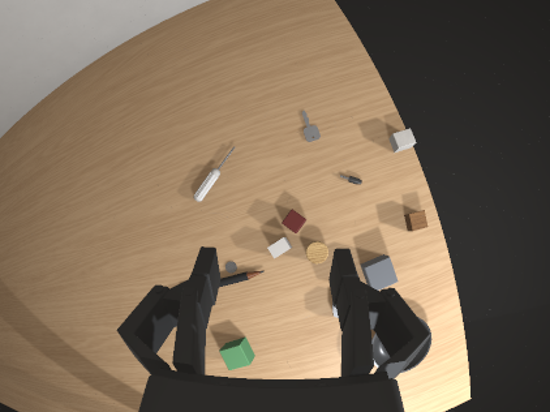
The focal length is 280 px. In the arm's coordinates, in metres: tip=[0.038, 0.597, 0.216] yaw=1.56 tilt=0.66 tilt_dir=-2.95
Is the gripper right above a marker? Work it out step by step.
Marker: at (237, 278)
Spot straight below the gripper: (302, 244)
Offset right in the image ~ -0.095 m
Offset up in the image ~ -0.054 m
Image right, in the arm's axes = (cos(yaw), sin(yaw)) = (cos(1.56), sin(1.56)) = (0.011, 1.000)
Image up, in the arm's axes = (-sin(yaw), cos(yaw)) = (-1.000, 0.011)
Move = offset right * image right + offset up * image up = -0.095 * (0.011, 1.000) + (-0.054) * (-1.000, 0.011) = (0.053, -0.096) m
New position = tip + move = (0.038, 0.597) + (0.053, -0.096) = (0.091, 0.501) m
Length of the move = sqrt(0.053**2 + (-0.096)**2) = 0.110 m
Lined up (within 0.02 m)? 0.110 >= 0.02, so no
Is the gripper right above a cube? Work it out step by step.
Cube: at (293, 220)
Spot straight below the gripper: (302, 244)
Offset right in the image ~ -0.010 m
Offset up in the image ~ 0.034 m
Image right, in the arm's axes = (cos(yaw), sin(yaw)) = (cos(1.56), sin(1.56)) = (0.011, 1.000)
Image up, in the arm's axes = (-sin(yaw), cos(yaw)) = (-1.000, 0.011)
Move = offset right * image right + offset up * image up = -0.010 * (0.011, 1.000) + 0.034 * (-1.000, 0.011) = (-0.034, -0.010) m
New position = tip + move = (0.038, 0.597) + (-0.034, -0.010) = (0.004, 0.587) m
Length of the move = sqrt((-0.034)**2 + (-0.010)**2) = 0.035 m
Lined up (within 0.02 m)? 0.035 >= 0.02, so no
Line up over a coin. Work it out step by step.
Coin: at (231, 266)
Spot straight below the gripper: (302, 244)
Offset right in the image ~ -0.110 m
Offset up in the image ~ -0.038 m
Image right, in the arm's axes = (cos(yaw), sin(yaw)) = (cos(1.56), sin(1.56)) = (0.011, 1.000)
Image up, in the arm's axes = (-sin(yaw), cos(yaw)) = (-1.000, 0.011)
Move = offset right * image right + offset up * image up = -0.110 * (0.011, 1.000) + (-0.038) * (-1.000, 0.011) = (0.037, -0.110) m
New position = tip + move = (0.038, 0.597) + (0.037, -0.110) = (0.075, 0.487) m
Length of the move = sqrt(0.037**2 + (-0.110)**2) = 0.116 m
Already lined up (within 0.02 m)? 0.116 >= 0.02, so no
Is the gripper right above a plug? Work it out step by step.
Plug: at (352, 180)
Spot straight below the gripper: (302, 244)
Offset right in the image ~ 0.076 m
Offset up in the image ~ 0.095 m
Image right, in the arm's axes = (cos(yaw), sin(yaw)) = (cos(1.56), sin(1.56)) = (0.011, 1.000)
Image up, in the arm's axes = (-sin(yaw), cos(yaw)) = (-1.000, 0.011)
Move = offset right * image right + offset up * image up = 0.076 * (0.011, 1.000) + 0.095 * (-1.000, 0.011) = (-0.094, 0.077) m
New position = tip + move = (0.038, 0.597) + (-0.094, 0.077) = (-0.056, 0.674) m
Length of the move = sqrt((-0.094)**2 + 0.077**2) = 0.122 m
Lined up (within 0.02 m)? 0.122 >= 0.02, so no
